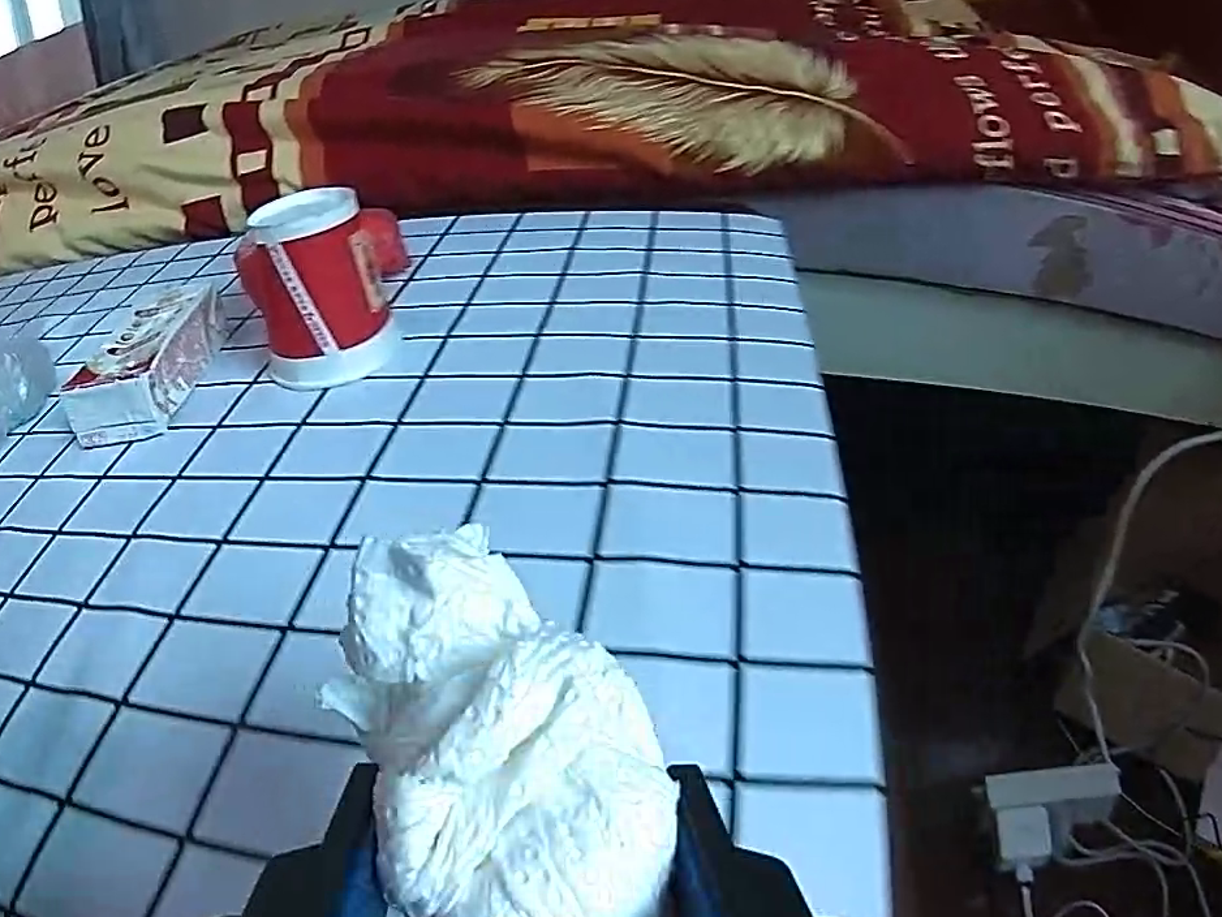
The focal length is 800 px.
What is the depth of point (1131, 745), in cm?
59.6
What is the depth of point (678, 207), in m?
0.536
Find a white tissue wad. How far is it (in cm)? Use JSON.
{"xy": [523, 796], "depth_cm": 9.5}
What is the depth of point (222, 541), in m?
0.283
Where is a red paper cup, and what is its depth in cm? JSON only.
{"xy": [305, 255], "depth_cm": 32.1}
